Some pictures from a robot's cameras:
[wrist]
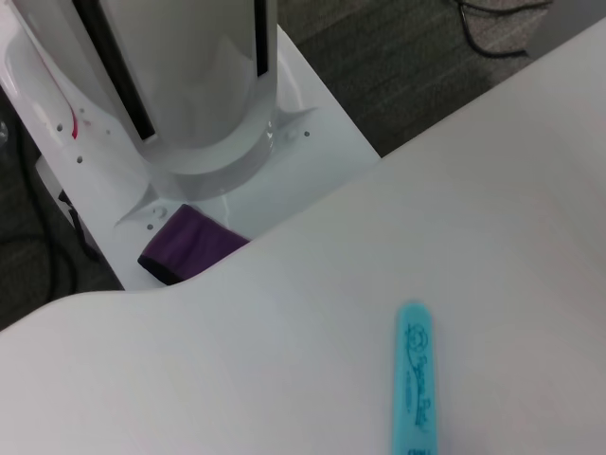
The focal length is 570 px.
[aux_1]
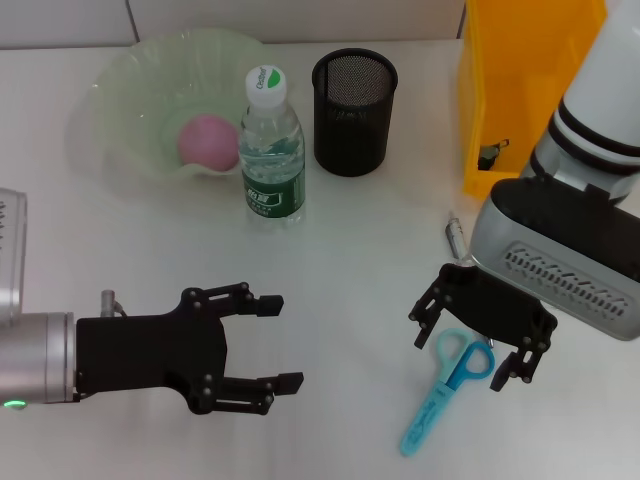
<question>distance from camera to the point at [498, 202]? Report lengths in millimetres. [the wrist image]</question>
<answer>269 millimetres</answer>
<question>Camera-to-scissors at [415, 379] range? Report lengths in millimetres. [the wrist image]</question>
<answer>236 millimetres</answer>
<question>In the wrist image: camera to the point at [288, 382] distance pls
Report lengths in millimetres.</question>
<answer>239 millimetres</answer>
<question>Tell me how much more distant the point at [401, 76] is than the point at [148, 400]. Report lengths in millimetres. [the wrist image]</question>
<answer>962 millimetres</answer>
